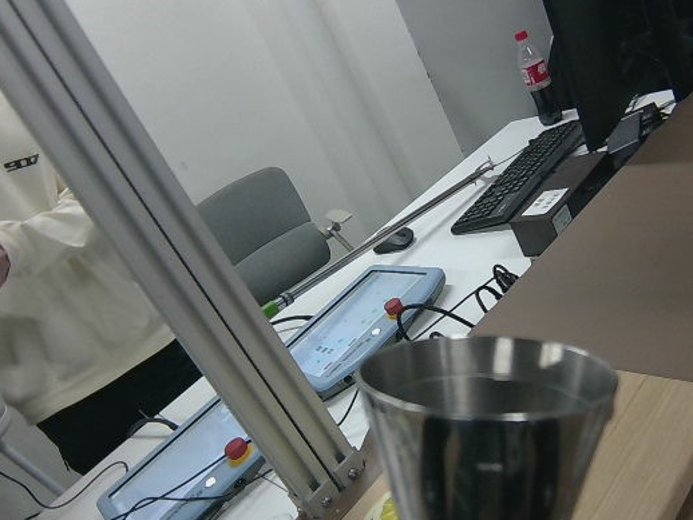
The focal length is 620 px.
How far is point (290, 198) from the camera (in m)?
2.308
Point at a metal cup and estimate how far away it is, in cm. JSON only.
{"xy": [488, 424], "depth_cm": 17.8}
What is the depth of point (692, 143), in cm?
87.8
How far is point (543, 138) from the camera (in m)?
1.460
